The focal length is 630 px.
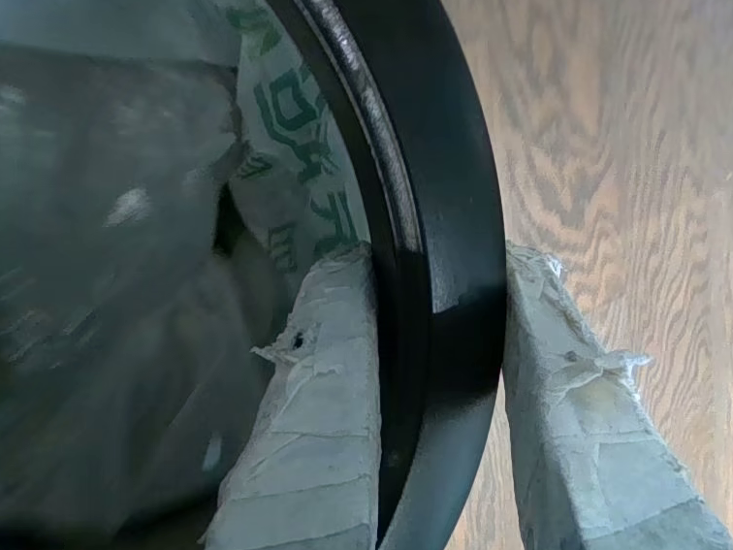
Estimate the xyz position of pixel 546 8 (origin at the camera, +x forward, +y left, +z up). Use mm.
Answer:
(592, -170, 251)

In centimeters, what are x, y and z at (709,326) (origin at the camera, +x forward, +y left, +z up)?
(76.6, -43.1, -6.5)

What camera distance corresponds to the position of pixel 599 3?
0.611 metres

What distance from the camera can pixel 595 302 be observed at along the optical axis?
0.694m

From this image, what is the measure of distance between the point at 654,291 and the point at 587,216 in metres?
0.142

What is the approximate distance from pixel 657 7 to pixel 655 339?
0.367m

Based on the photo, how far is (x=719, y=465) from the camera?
2.736ft

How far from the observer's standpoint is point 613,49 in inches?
24.78

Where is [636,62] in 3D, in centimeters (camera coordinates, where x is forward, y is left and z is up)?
(64.3, -28.0, 21.9)

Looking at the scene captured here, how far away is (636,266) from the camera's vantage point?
0.705 m

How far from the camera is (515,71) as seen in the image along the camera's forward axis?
59.4cm

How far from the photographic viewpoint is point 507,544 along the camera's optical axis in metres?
0.693

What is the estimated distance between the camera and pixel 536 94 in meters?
0.608

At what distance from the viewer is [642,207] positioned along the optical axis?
68.8cm
